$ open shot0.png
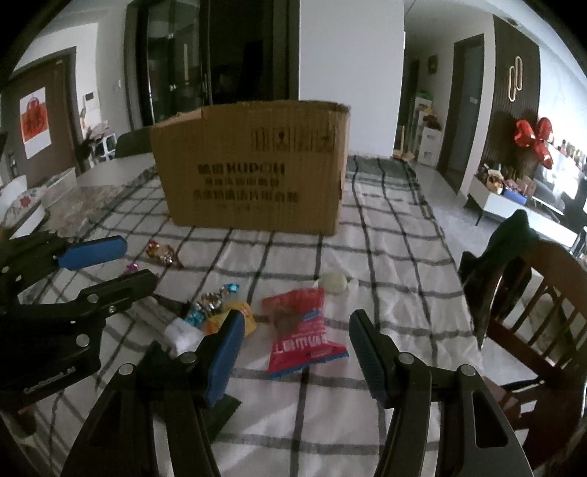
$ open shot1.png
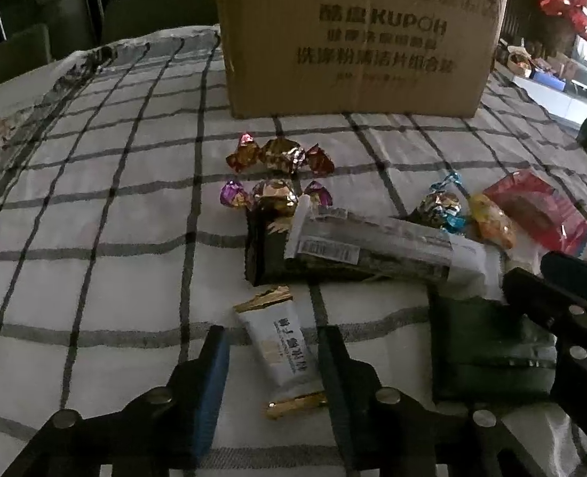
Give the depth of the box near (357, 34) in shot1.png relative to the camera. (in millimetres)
About 203 millimetres.
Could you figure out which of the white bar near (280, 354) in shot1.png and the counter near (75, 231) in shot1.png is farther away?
It's the counter.
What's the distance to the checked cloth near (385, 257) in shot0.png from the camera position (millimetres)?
Somewhere near 251 millimetres.
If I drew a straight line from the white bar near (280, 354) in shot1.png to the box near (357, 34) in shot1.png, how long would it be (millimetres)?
I'd say 217 millimetres.
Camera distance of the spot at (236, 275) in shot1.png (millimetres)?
Depth: 151 millimetres.
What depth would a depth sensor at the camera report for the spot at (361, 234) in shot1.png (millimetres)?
I'd estimate 142 millimetres.
